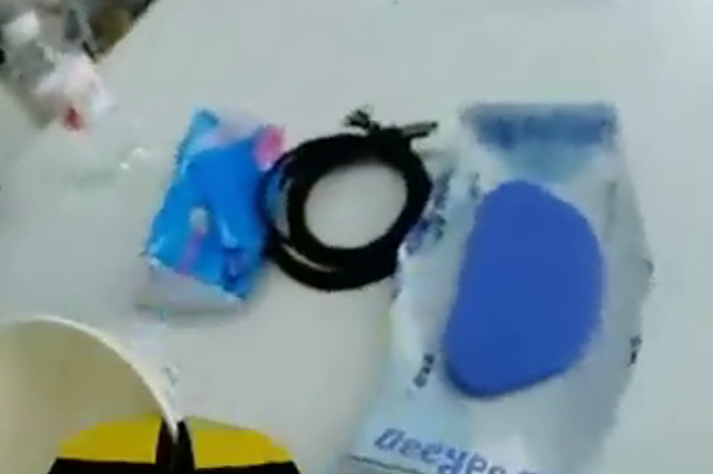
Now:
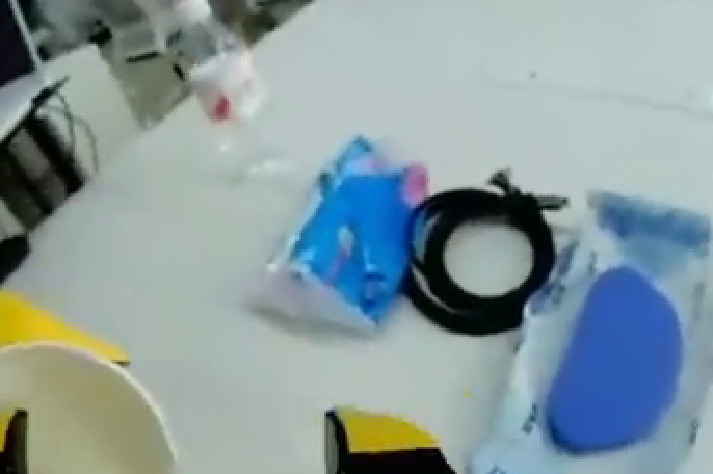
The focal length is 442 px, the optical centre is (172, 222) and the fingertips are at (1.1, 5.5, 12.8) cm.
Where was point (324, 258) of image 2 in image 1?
[174, 245]
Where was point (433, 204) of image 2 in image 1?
[288, 162]
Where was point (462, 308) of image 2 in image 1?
[332, 264]
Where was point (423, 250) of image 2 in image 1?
[283, 212]
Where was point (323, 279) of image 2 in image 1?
[175, 267]
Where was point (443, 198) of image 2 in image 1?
[298, 153]
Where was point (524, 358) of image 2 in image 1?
[407, 304]
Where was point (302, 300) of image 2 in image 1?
[160, 292]
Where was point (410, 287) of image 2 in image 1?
[276, 252]
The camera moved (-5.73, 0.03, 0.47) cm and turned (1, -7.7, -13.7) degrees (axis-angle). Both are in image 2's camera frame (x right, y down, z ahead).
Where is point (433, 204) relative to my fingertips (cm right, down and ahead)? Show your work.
Match in image 1: (288, 162)
Lens distortion: too large to triangulate
Estimated depth ≈ 25.4 cm
Right of the camera ≈ 17.1 cm
Down from the camera ≈ -1.1 cm
From the fingertips = (right, down, depth) - fingertips = (17.1, -1.1, 25.4) - (1.1, 5.5, 12.8) = (16.0, -6.6, 12.6) cm
Is that point where the fingertips would close? no
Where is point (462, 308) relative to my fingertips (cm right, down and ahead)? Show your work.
Match in image 1: (332, 264)
Lens distortion: too large to triangulate
Estimated depth ≈ 20.3 cm
Right of the camera ≈ 16.0 cm
Down from the camera ≈ 4.8 cm
From the fingertips = (right, down, depth) - fingertips = (16.0, 4.8, 20.3) - (1.1, 5.5, 12.8) = (14.9, -0.7, 7.5) cm
Is that point where the fingertips would close? no
